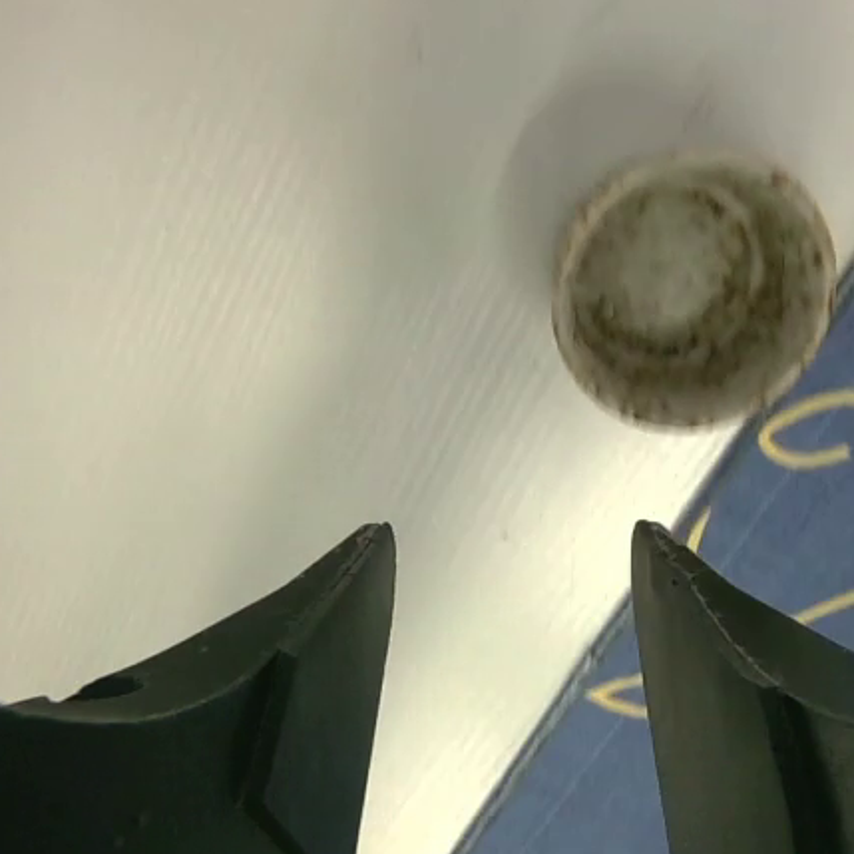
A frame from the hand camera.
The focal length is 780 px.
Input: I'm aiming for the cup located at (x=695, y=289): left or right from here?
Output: Right.
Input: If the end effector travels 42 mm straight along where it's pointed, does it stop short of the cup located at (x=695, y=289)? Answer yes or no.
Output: Yes.
